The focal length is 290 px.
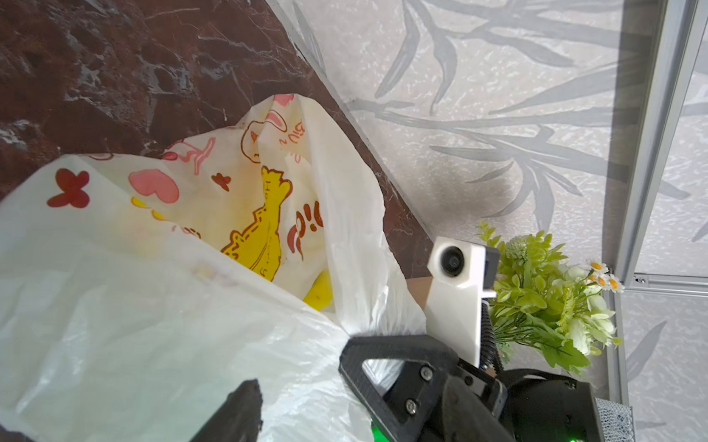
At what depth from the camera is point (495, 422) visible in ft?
0.232

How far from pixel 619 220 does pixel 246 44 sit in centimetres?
69.3

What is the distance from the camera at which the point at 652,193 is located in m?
0.426

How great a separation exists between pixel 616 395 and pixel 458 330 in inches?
25.24

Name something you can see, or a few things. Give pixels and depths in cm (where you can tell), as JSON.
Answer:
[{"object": "banana", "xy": [319, 292]}, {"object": "bag", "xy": [367, 327], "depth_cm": 16.2}]

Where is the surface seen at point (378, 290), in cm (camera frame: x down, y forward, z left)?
(4.0, 17.1, -1.5)

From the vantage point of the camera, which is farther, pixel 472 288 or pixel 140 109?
pixel 140 109

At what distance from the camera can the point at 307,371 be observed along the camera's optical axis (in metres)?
0.136

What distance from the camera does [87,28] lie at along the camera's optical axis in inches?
8.97

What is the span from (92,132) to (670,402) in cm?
97.2

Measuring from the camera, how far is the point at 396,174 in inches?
24.73

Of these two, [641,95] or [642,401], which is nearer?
[641,95]

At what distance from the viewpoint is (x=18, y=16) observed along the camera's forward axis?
0.199m

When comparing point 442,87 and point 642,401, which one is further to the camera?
point 642,401

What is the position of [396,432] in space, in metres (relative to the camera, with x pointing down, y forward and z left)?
(0.116, 0.163, -0.025)

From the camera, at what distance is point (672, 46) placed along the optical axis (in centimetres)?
28.7

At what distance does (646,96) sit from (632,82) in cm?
3.8

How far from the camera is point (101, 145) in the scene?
23.0cm
